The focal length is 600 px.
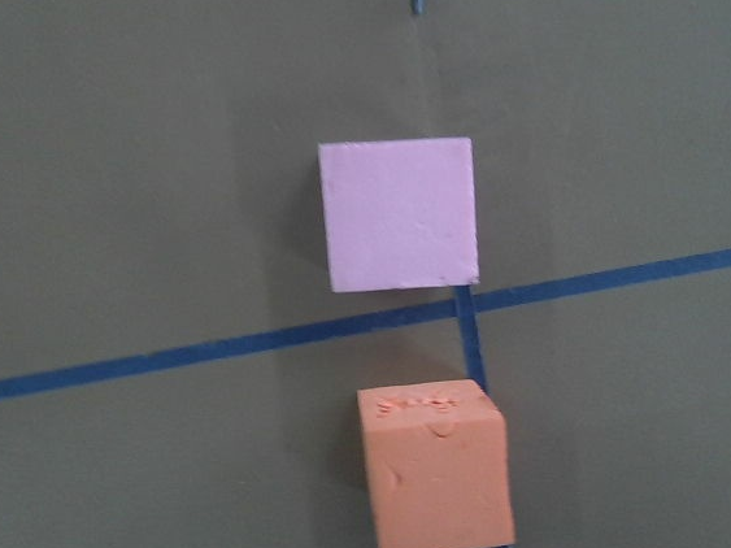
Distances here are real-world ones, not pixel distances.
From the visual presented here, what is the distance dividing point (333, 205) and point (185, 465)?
0.513ft

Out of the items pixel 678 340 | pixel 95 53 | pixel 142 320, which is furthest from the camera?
pixel 678 340

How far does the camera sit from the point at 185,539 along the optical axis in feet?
0.976

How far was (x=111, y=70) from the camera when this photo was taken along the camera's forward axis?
0.847 ft

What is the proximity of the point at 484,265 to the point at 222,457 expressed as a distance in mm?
156

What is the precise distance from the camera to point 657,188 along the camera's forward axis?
0.290 m

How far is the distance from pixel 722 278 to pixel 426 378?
15.8 centimetres

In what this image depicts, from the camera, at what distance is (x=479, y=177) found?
28.1cm

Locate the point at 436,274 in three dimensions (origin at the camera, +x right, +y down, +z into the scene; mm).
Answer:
(27, 0, 225)

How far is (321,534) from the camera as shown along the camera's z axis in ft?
0.996

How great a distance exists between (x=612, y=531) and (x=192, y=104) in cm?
30.0

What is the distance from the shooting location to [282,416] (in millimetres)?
291

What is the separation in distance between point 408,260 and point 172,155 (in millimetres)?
120

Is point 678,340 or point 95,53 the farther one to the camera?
point 678,340

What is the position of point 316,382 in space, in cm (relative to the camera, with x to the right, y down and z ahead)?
(-2.4, 5.2, 29.0)

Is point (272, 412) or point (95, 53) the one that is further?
point (272, 412)

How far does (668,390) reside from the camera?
1.012 ft

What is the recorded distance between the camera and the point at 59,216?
0.267 metres

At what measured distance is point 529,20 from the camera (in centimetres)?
27.0

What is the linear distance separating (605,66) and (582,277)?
100 mm

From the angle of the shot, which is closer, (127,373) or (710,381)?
(127,373)

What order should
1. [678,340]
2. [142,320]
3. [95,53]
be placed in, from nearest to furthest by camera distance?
1. [95,53]
2. [142,320]
3. [678,340]

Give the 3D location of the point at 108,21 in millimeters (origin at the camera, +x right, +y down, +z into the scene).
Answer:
(-108, -107, 255)
